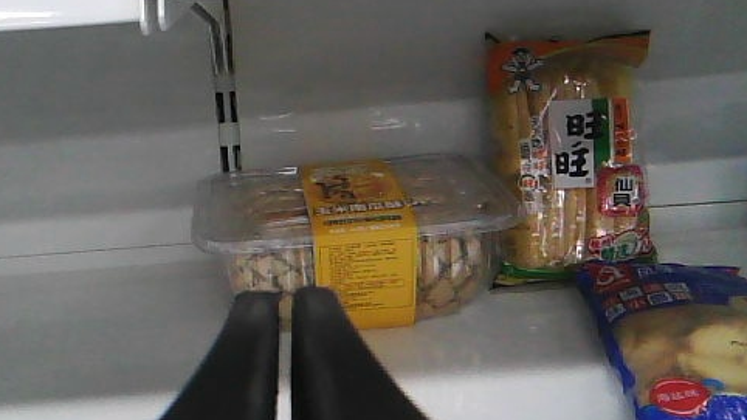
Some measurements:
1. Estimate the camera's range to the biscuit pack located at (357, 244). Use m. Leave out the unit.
0.538
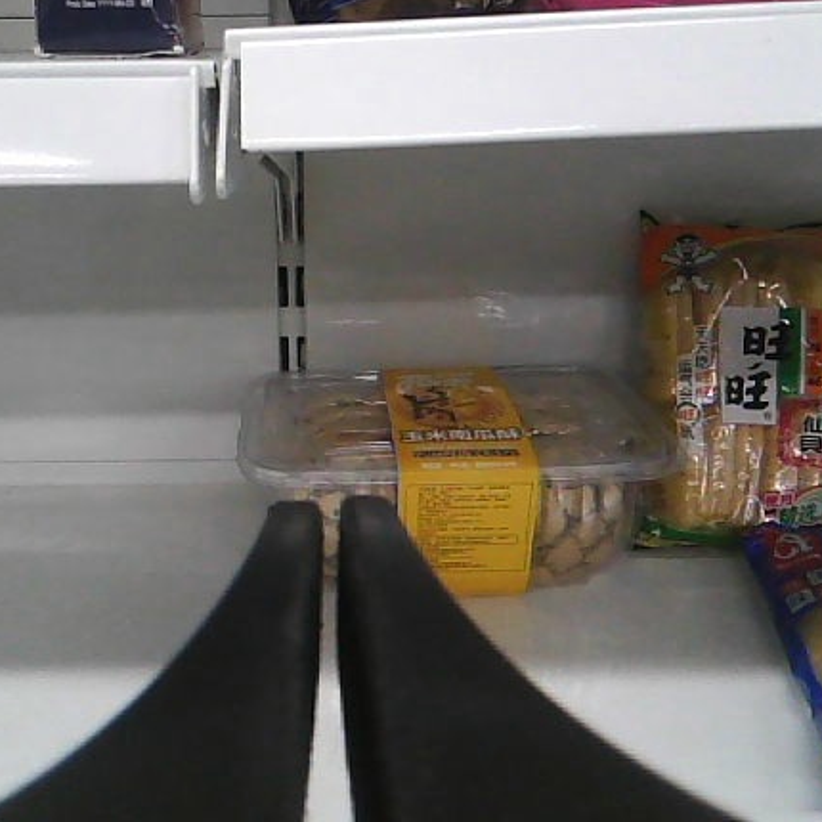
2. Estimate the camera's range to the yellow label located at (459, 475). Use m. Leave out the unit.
0.495
